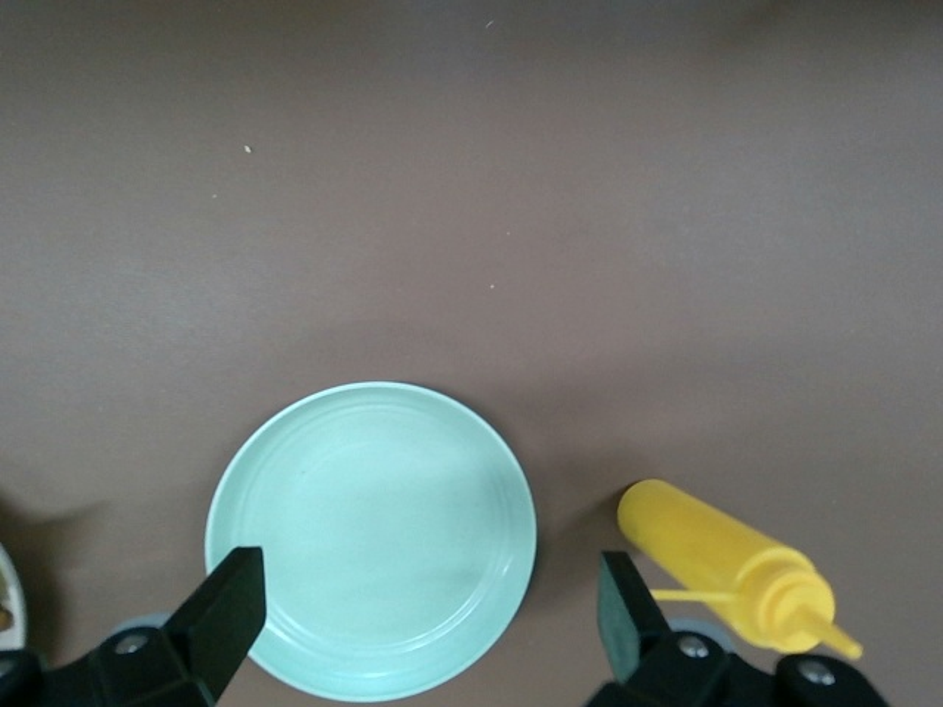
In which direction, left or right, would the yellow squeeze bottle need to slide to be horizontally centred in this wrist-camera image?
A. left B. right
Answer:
A.
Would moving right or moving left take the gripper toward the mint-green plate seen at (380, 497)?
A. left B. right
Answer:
A.
